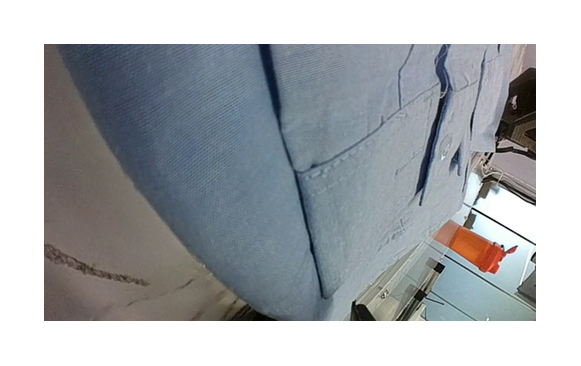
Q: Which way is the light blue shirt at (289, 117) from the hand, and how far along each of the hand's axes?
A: Left 0.2 inches; up 2.9 inches; back 0.4 inches.
